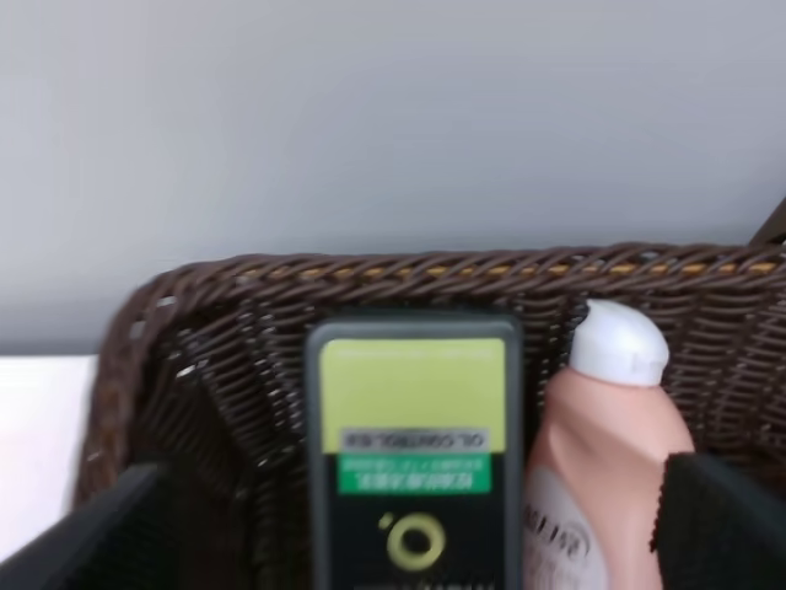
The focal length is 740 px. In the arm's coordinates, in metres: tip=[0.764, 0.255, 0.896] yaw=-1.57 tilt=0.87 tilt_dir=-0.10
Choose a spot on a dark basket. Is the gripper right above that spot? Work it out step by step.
Dark basket: at (198, 390)
Going straight down, the gripper lands at: (367, 570)
Offset right in the image ≈ -0.057 m
Offset up in the image ≈ 0.058 m
Image right, in the arm's axes = (cos(yaw), sin(yaw)) = (cos(-1.57), sin(-1.57)) = (0.001, -1.000)
Image up, in the arm's axes = (-sin(yaw), cos(yaw)) = (1.000, 0.001)
Move = offset right · image right + offset up · image up = -0.057 · (0.001, -1.000) + 0.058 · (1.000, 0.001) = (0.058, 0.057) m
New position = tip + move = (0.764, 0.255) + (0.058, 0.057) = (0.822, 0.312) m
Distance to move = √(0.058² + 0.057²) = 0.081 m
Lined up (within 0.02 m)? 0.081 ≥ 0.02, so no
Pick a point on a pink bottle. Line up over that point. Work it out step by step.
Pink bottle: at (612, 427)
Going straight down, the gripper lands at: (367, 570)
Offset right in the image ≈ 0.071 m
Offset up in the image ≈ 0.037 m
Image right, in the arm's axes = (cos(yaw), sin(yaw)) = (cos(-1.57), sin(-1.57)) = (0.001, -1.000)
Image up, in the arm's axes = (-sin(yaw), cos(yaw)) = (1.000, 0.001)
Move = offset right · image right + offset up · image up = 0.071 · (0.001, -1.000) + 0.037 · (1.000, 0.001) = (0.037, -0.071) m
New position = tip + move = (0.764, 0.255) + (0.037, -0.071) = (0.801, 0.184) m
Distance to move = √(0.037² + (-0.071)²) = 0.080 m
Lined up before moving (within 0.02 m)? 0.080 ≥ 0.02, so no
